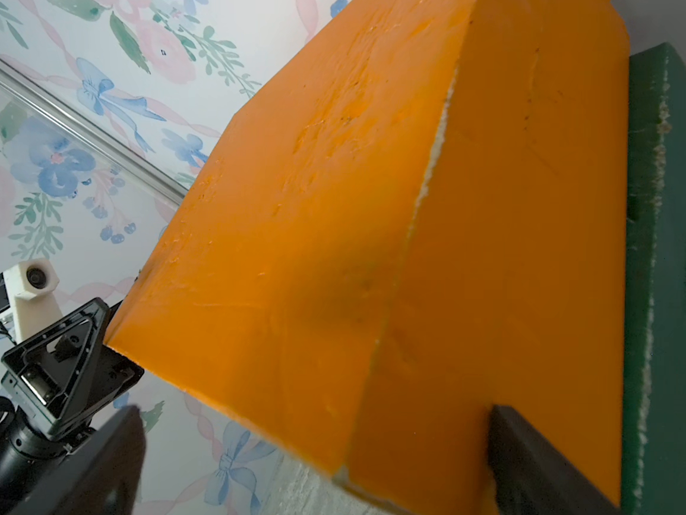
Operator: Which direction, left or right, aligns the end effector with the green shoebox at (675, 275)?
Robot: right
